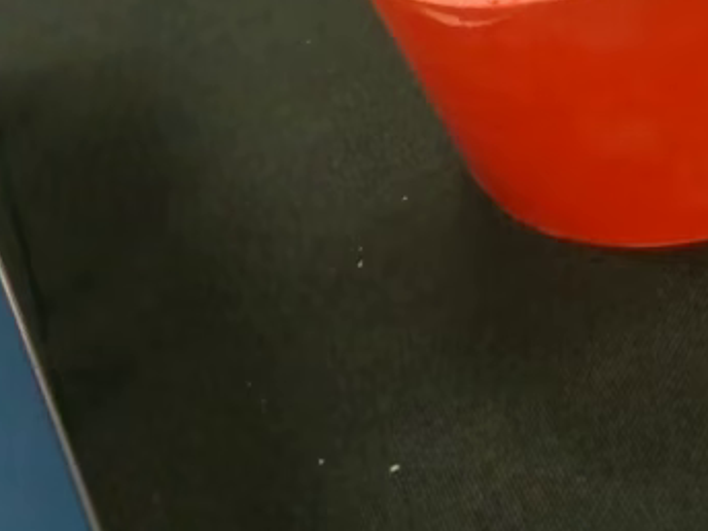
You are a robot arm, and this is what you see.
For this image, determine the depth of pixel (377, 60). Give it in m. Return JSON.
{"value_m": 0.255}
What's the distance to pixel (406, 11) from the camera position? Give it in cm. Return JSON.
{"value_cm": 17.7}
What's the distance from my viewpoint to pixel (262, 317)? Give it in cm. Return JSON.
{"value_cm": 21.9}
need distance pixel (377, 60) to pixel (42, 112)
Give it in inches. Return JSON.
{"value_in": 3.6}
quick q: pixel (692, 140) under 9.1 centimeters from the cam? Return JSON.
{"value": false}
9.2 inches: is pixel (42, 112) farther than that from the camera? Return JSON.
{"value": true}
